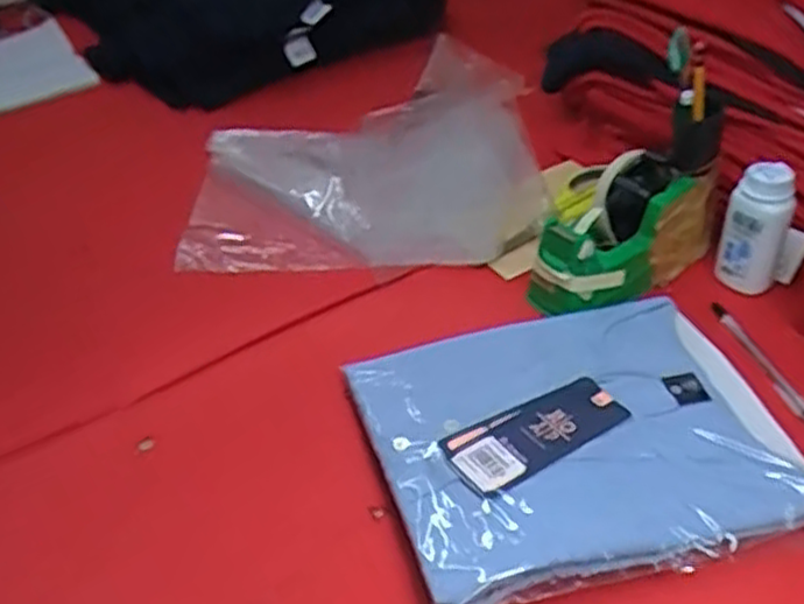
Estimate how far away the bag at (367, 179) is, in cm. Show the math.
Edge pixels: (192, 208), (546, 196)
Real span ≈ 35.4 cm
Span in pixels = √((546 - 192)² + (208 - 196)²) = 354 px
Focal length ≈ 830 px
Depth = focal length · real span / span in pixels = 830 · 35.4 / 354 = 83.0 cm
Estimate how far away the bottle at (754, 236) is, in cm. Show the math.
Edge pixels: (772, 161), (740, 293)
Real span ≈ 10.4 cm
Span in pixels = √((772 - 740)² + (293 - 161)²) = 136 px
Depth = focal length · real span / span in pixels = 830 · 10.4 / 136 = 63.5 cm
